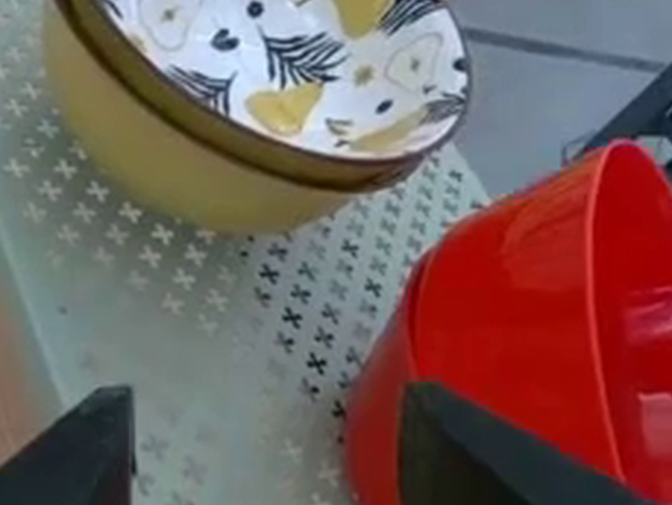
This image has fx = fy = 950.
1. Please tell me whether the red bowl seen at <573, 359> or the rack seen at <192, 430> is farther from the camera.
The rack is the more distant one.
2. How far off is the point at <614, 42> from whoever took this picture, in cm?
I'd estimate 374.3cm.
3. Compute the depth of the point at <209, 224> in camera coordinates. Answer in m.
About 0.249m.
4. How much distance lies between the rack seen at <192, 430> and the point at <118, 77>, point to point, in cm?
8.8cm or so.
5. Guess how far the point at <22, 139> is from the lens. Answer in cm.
Maybe 26.3cm.
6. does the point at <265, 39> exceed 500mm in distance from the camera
no
